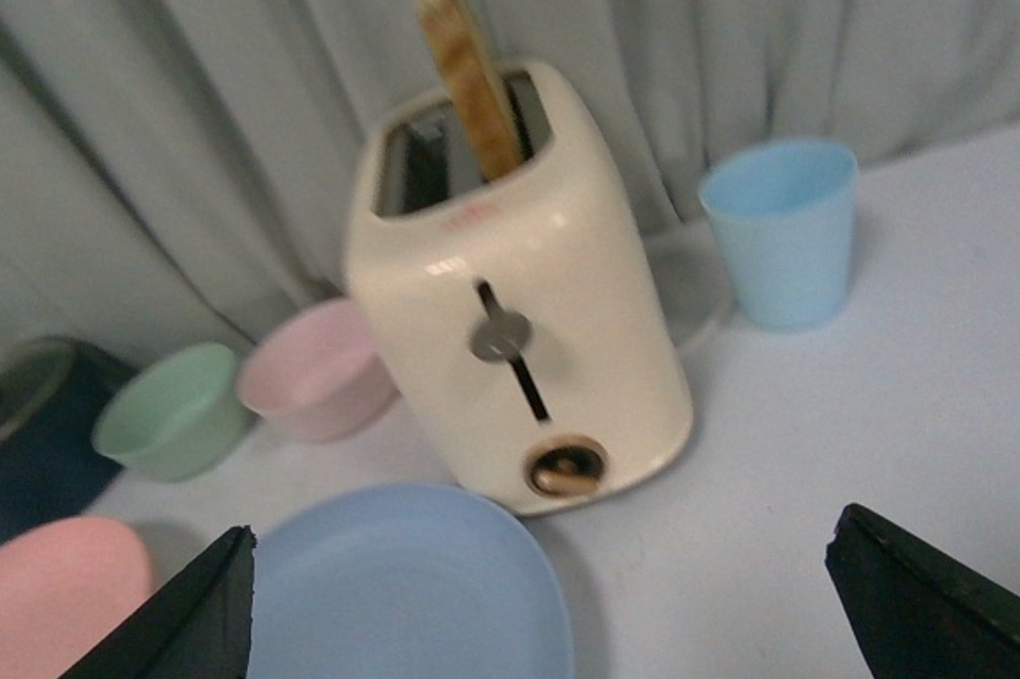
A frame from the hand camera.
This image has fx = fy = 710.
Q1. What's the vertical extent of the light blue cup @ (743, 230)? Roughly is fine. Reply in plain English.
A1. It stands 0.08 metres high.

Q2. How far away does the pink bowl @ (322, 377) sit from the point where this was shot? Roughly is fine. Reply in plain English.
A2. 0.54 metres from the camera.

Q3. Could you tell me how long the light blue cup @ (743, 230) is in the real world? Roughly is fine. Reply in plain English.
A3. It comes to about 0.10 metres.

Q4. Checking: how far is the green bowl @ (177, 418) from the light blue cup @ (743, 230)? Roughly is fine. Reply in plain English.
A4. About 0.45 metres.

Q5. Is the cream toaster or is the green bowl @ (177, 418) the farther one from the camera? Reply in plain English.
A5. It would be the green bowl.

